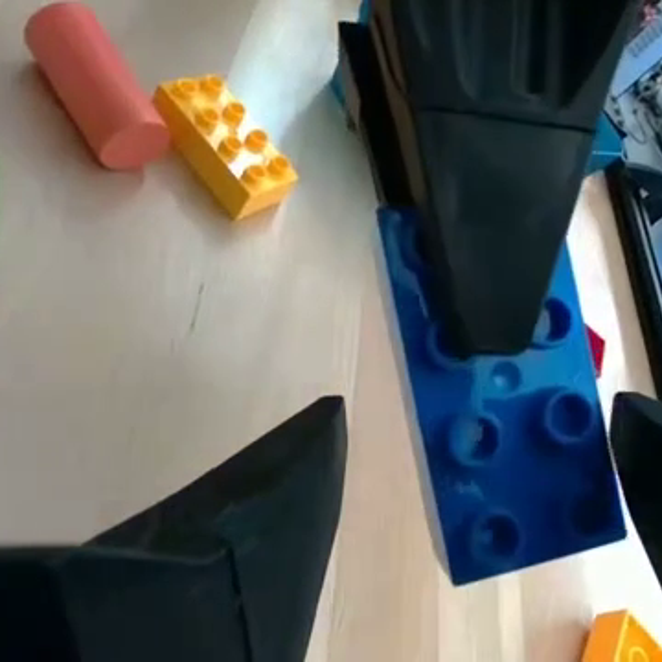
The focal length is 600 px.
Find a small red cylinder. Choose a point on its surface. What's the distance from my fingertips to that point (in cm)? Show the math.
Where the fingertips would meet: pixel (475, 433), depth ≈ 10.9 cm
Small red cylinder: pixel (114, 116), depth ≈ 22.8 cm
Ahead = object depth − fingertip depth = 22.8 − 10.9 = 11.9 cm
Right of the fingertips ≈ -12.7 cm
Down from the fingertips ≈ -10.1 cm
Total distance = √(ahead² + right² + down²) = √(11.9² + (-12.7)² + (-10.1)²) = 20.1 cm
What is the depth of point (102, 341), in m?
0.209
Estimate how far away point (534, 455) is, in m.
0.097
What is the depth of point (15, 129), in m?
0.226
